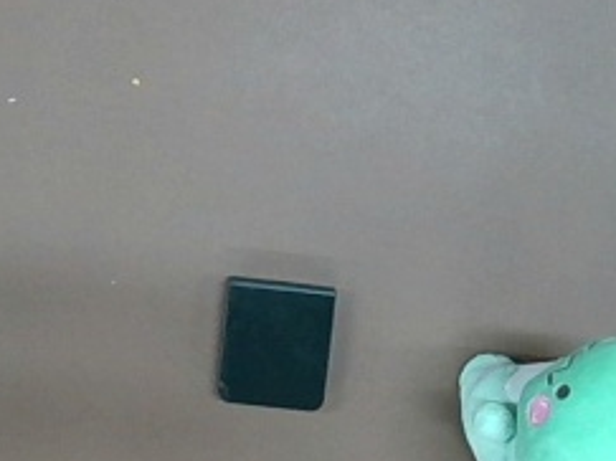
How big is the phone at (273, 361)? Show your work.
Actual size ≈ 8.3 cm
Endpoints: (269, 405), (281, 282)
Apparent size = √((281 − 269)² + (405 − 282)²) = 124 px
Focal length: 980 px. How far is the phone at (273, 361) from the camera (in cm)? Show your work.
Distance = focal length × actual size / apparent size = 980 × 8.3 / 124 = 65.6 cm
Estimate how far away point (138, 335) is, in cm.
66.6
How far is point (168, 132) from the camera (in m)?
0.647
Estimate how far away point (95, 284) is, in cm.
66.3
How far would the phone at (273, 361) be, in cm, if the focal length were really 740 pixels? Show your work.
Distance = focal length × actual size / apparent size = 740 × 8.3 / 124 = 49.5 cm
